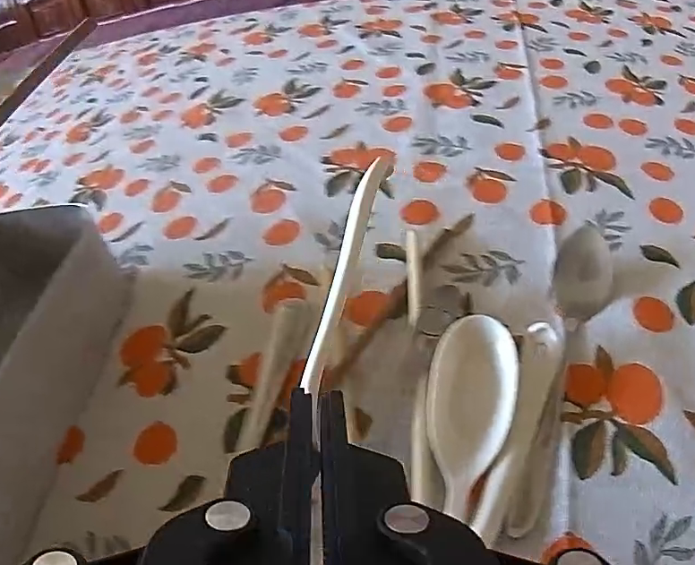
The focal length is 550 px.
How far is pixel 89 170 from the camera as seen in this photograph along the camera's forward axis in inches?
16.24

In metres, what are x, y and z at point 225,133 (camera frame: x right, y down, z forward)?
(-0.093, -0.114, 0.404)

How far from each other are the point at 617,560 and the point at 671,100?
1.067 ft

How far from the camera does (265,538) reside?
7.8 cm

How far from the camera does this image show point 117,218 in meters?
0.350

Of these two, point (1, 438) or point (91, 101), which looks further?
point (91, 101)

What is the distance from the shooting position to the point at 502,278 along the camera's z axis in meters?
0.254

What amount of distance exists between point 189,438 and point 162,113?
337 mm

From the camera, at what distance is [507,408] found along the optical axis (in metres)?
0.196

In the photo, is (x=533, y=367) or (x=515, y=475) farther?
(x=533, y=367)

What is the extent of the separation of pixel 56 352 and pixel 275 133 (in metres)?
0.230

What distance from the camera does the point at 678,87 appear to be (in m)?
0.351

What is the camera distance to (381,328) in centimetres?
24.6

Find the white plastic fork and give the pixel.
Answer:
(349, 268)

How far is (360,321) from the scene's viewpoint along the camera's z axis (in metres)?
0.251

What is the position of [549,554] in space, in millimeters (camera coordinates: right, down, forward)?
(70, 92, 163)

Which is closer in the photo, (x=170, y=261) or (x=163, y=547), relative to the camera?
(x=163, y=547)

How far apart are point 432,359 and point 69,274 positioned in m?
0.167
